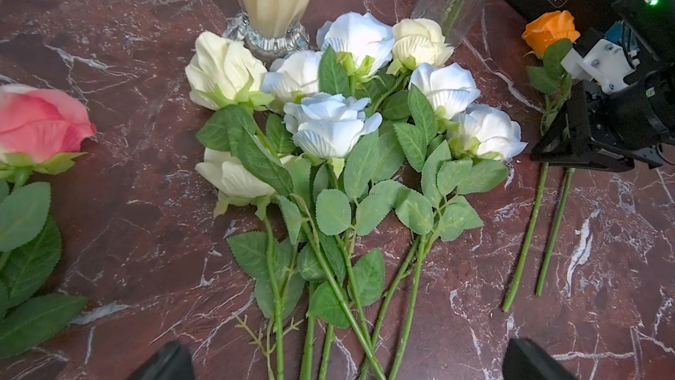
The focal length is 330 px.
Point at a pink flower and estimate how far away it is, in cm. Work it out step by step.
Position in the image: (19, 118)
Edges: (22, 153), (26, 85)
Size in the image = √((26 − 22)² + (153 − 85)²) = 68 px
Real size ≈ 4.7 cm
Depth = focal length × real size ÷ size in the image = 330 × 4.7 ÷ 68 = 22.8 cm
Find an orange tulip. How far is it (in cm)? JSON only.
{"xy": [553, 26], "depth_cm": 47.7}
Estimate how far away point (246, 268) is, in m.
0.28
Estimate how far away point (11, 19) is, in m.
0.31
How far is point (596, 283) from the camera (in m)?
0.37
